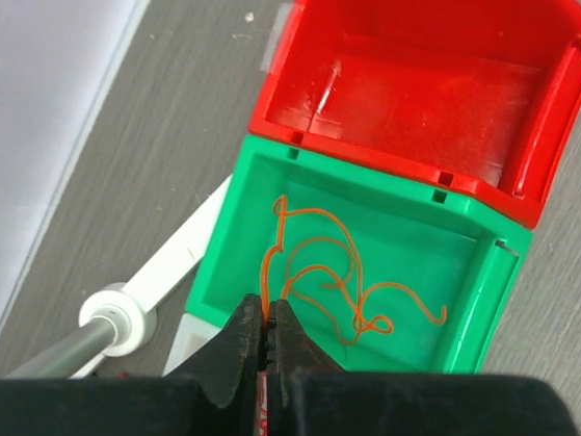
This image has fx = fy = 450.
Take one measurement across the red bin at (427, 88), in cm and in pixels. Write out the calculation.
Physical span ≈ 18.1 cm
Opposite edges: (287, 23), (573, 121)
Span in pixels = sqrt((573 - 287)^2 + (121 - 23)^2) = 302 px
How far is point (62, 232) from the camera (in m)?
0.432
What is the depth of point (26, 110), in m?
0.391
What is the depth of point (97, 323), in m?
0.336
